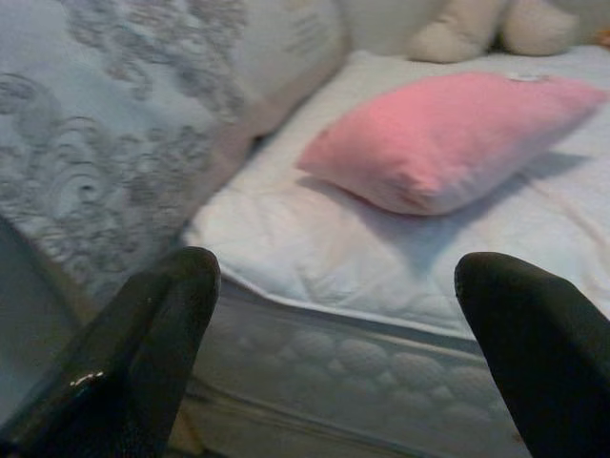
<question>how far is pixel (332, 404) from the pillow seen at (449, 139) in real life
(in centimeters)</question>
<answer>42.3 cm</answer>
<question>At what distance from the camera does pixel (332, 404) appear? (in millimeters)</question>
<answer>607 mm</answer>
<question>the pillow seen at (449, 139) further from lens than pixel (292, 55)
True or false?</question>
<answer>False</answer>
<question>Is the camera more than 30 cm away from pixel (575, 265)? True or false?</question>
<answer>True</answer>
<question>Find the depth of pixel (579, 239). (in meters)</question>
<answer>0.510 m</answer>
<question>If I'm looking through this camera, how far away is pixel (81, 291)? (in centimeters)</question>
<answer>45.3 cm</answer>
